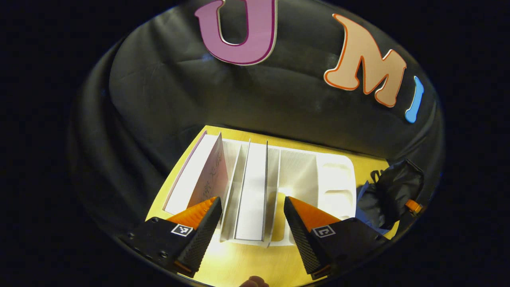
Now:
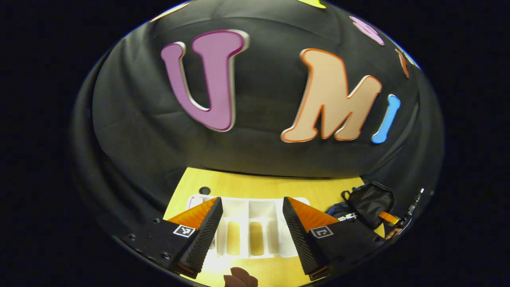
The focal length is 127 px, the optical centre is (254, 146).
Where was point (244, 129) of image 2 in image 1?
[280, 69]
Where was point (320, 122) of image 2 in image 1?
[362, 73]
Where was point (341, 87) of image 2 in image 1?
[374, 47]
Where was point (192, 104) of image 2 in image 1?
[223, 42]
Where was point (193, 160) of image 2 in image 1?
[213, 117]
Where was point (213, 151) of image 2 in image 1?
[238, 102]
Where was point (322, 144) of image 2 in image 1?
[361, 103]
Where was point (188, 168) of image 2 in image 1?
[205, 126]
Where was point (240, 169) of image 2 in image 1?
[266, 127]
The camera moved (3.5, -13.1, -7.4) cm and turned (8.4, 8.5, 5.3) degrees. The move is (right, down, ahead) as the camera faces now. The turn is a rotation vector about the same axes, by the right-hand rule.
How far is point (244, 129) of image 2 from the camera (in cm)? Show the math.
Same point in image 1: (280, 69)
Lens distortion: too large to triangulate
Depth ≈ 39.8 cm
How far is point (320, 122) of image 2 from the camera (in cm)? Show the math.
Same point in image 1: (362, 73)
Lens distortion: too large to triangulate
Depth ≈ 34.5 cm
